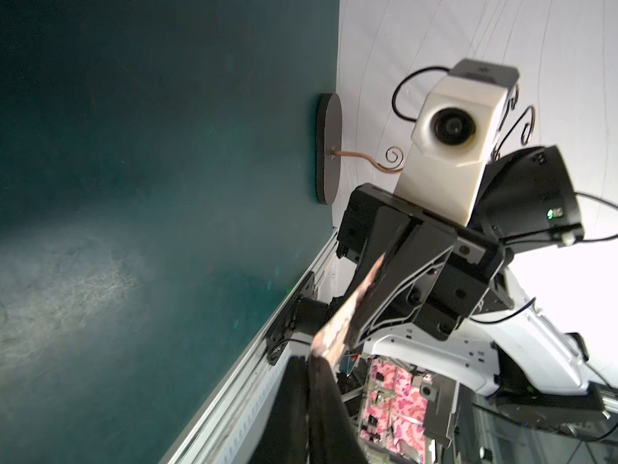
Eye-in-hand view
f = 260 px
Of the point at (x=594, y=246) and the bag @ (x=338, y=321), the lower depth value goes to the bag @ (x=338, y=321).
The estimated distance from the bag @ (x=338, y=321) to the point at (x=106, y=335) is 17.7 centimetres.
From the lens, the point at (x=484, y=345) is about 43.1 centimetres away.
Straight-line distance, the point at (x=135, y=207) to the point at (x=92, y=123): 5.7 centimetres.
